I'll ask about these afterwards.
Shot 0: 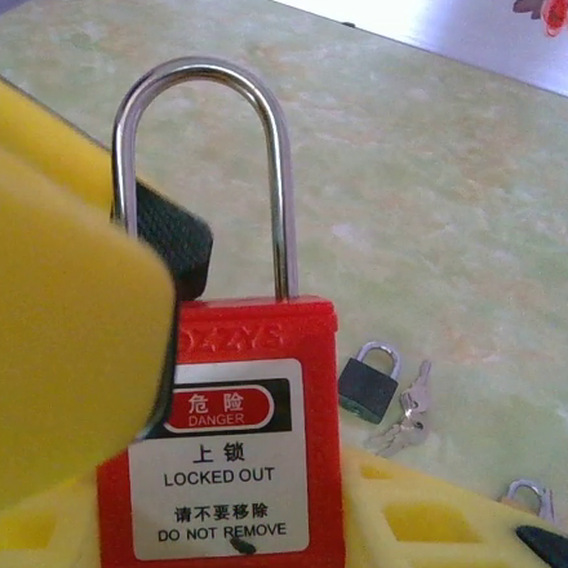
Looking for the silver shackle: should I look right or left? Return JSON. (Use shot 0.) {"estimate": "left"}
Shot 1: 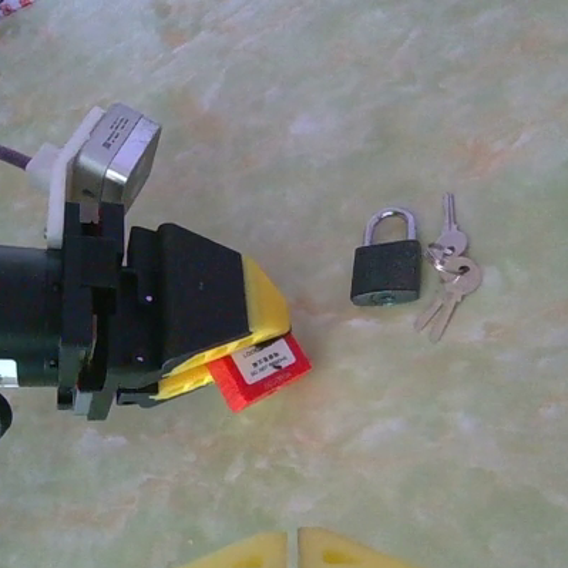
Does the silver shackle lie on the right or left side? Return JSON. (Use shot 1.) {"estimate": "right"}
